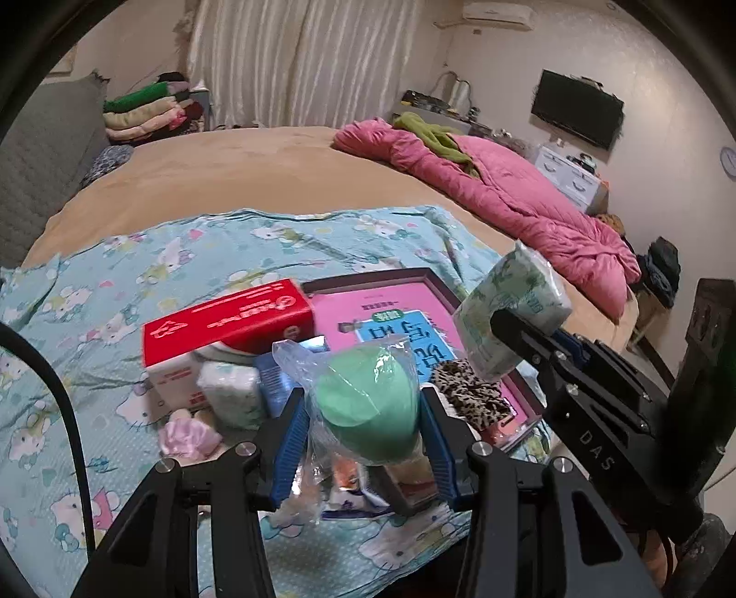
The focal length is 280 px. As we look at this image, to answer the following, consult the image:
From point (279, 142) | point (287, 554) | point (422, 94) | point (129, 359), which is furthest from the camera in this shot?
point (422, 94)

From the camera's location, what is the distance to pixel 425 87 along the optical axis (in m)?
2.459

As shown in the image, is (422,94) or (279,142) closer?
(279,142)

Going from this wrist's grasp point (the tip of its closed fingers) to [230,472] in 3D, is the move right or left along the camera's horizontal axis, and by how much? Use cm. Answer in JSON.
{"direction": "left", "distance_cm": 3.8}

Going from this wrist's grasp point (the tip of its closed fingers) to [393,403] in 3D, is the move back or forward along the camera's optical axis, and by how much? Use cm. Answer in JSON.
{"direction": "back", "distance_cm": 2.9}

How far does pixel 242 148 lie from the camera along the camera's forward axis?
3.066ft

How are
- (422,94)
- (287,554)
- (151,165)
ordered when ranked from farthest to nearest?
(422,94), (151,165), (287,554)

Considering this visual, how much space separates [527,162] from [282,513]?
1.421m

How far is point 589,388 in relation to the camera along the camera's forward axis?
96 mm

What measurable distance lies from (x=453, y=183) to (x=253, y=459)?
967 mm

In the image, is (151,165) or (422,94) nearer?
(151,165)

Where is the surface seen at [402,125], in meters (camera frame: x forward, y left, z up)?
(0.943, -0.150, 0.800)

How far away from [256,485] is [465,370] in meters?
0.297

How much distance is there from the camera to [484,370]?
16.6cm

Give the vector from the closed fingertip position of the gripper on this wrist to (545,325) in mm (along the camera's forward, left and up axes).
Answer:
(2, -99, 33)

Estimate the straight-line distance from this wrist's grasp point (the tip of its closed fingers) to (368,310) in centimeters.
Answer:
27.7

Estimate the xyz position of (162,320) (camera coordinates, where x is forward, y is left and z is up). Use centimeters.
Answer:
(23.4, 20.6, 0.2)

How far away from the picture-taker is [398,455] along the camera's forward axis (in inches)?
4.27

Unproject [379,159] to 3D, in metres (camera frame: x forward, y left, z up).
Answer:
(1.004, -0.056, 0.654)

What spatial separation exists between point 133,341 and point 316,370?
0.331m

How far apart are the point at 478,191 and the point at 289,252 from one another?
653mm

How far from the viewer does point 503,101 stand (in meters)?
1.848

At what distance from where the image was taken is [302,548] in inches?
7.23

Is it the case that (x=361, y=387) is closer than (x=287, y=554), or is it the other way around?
(x=361, y=387)

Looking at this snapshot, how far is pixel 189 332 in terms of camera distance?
0.749 feet

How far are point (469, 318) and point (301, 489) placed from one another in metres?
0.189

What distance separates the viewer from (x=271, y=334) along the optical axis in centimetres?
25.7
